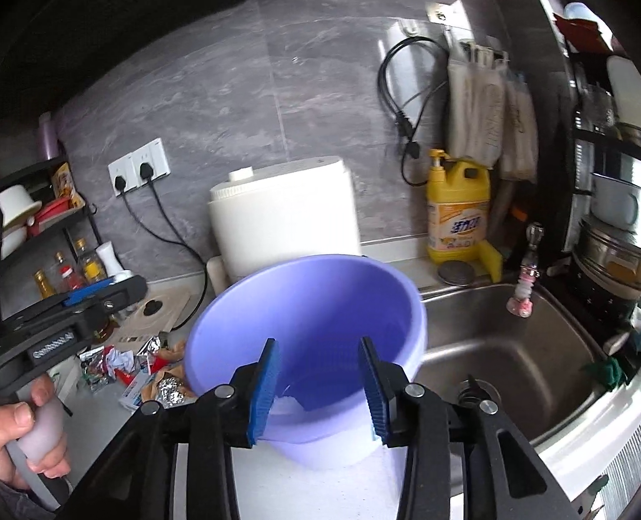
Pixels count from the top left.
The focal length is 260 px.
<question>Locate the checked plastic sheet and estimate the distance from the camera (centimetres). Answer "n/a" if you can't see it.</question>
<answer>n/a</answer>
<question>Camera distance of point [407, 266] (centimetres)? Tell me briefly.</question>
<answer>The depth is 54.1cm.</answer>
<question>Point to the counter, then give the depth in centimetres. Answer "n/a" if you can't see it.</question>
<answer>[317, 491], 18.2cm</answer>
<question>what depth is point [472, 414] at
Answer in centimetres. Tell me briefly.</question>
<answer>6.0cm, roughly.</answer>
<question>How far from the camera would you say the purple basin seen at [309, 336] is (centimetres)? Tell me briefly. Answer "n/a" if you can't see it.</question>
<answer>Maybe 30.6cm.</answer>
